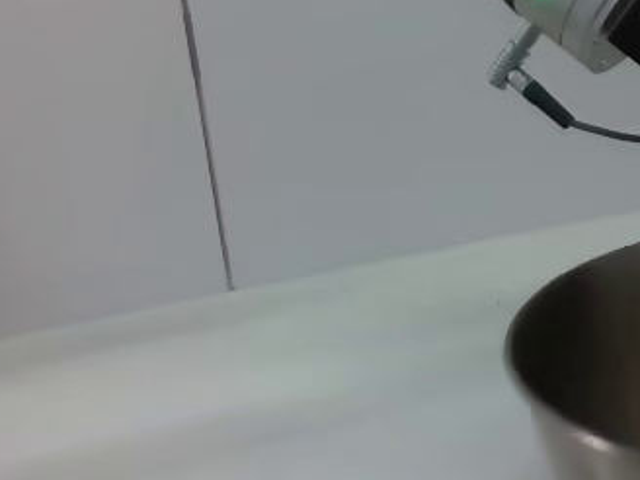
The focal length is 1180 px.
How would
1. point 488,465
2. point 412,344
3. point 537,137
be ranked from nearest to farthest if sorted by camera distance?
point 488,465 < point 412,344 < point 537,137

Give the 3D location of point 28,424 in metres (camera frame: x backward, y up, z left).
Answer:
(-0.675, -0.101, 0.158)

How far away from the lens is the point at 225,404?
0.656 meters

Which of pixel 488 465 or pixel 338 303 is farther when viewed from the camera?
pixel 338 303

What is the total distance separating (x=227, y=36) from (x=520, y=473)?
484 millimetres

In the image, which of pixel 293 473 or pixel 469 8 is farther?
pixel 469 8

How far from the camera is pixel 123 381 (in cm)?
73.0

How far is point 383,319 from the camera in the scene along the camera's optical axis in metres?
0.783

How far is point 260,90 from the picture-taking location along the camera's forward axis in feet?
2.966

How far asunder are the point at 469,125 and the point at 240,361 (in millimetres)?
327

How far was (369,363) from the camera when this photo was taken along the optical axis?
69.1 centimetres

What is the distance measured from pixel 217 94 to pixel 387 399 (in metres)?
0.349

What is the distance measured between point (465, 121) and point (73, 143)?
1.000ft

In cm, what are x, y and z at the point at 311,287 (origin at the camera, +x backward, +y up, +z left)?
(-90.0, -3.6, 0.7)

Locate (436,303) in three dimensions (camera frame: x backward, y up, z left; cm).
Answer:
(-80.5, -4.4, -7.9)

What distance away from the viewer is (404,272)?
90.9cm

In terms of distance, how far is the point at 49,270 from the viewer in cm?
88.4

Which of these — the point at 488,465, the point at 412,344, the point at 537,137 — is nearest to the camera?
the point at 488,465

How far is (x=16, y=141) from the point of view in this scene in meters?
0.864

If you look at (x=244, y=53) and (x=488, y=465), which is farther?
(x=244, y=53)

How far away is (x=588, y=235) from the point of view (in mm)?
951

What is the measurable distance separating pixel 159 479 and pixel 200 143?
1.252 feet

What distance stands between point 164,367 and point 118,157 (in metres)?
0.204
